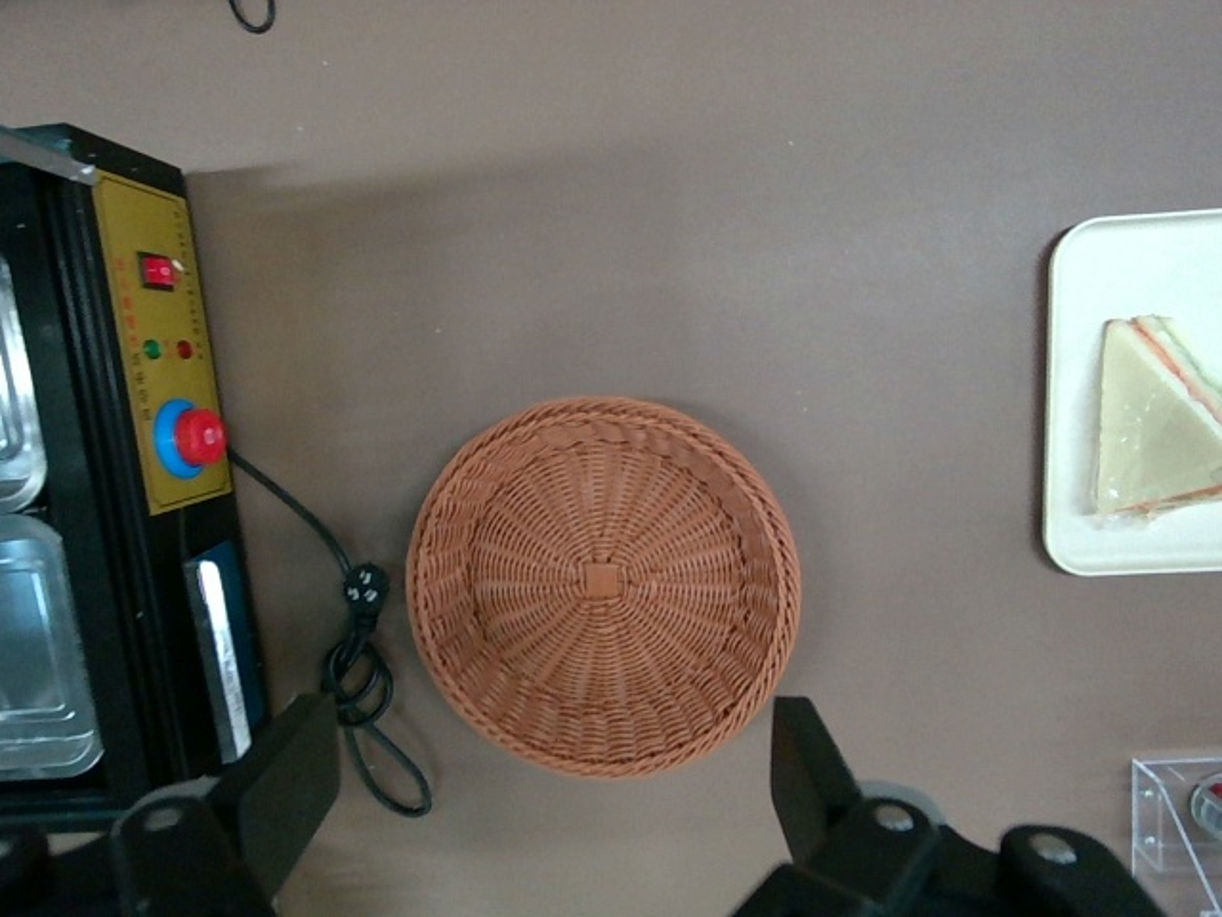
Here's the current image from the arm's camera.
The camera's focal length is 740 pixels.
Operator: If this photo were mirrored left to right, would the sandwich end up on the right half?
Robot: no
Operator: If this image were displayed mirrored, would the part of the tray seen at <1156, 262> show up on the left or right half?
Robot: left
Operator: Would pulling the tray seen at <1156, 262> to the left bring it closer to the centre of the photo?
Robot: yes
